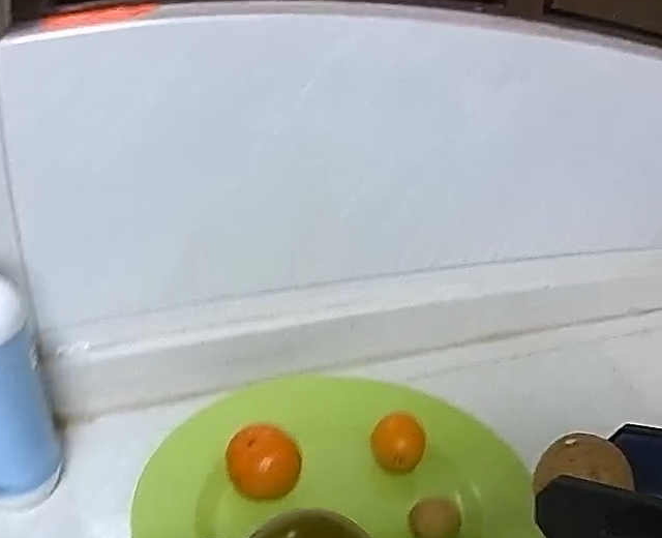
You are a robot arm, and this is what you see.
(1) Depth of the spot at 305,449 from the viewer?
Solution: 371 millimeters
(2) Next: the spot at 199,57 or the spot at 641,11, which is closer to the camera?
Solution: the spot at 199,57
(3) Which lies at the greater depth: the spot at 8,53 or the spot at 269,231?
Solution: the spot at 269,231
(4) Please report the distance between the lens and the spot at 118,299.
Solution: 393 millimeters
(5) Say the depth of the spot at 615,439.
Solution: 160 millimeters
(6) Distance, the spot at 199,57 to the spot at 8,53?
Solution: 108 millimeters
